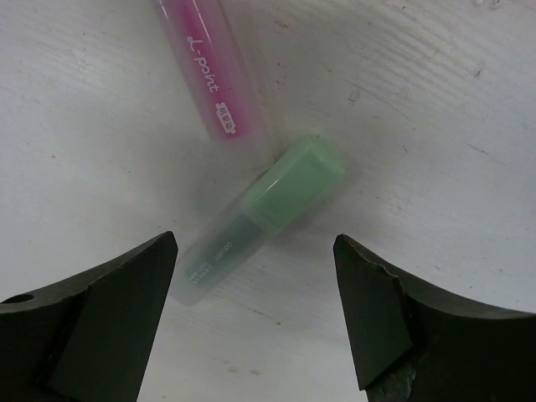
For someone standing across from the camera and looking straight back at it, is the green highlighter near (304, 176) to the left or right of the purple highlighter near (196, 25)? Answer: left
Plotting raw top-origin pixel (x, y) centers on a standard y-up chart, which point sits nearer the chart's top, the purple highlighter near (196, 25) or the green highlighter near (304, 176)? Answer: the green highlighter
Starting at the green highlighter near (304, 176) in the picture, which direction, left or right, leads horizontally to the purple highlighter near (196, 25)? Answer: left
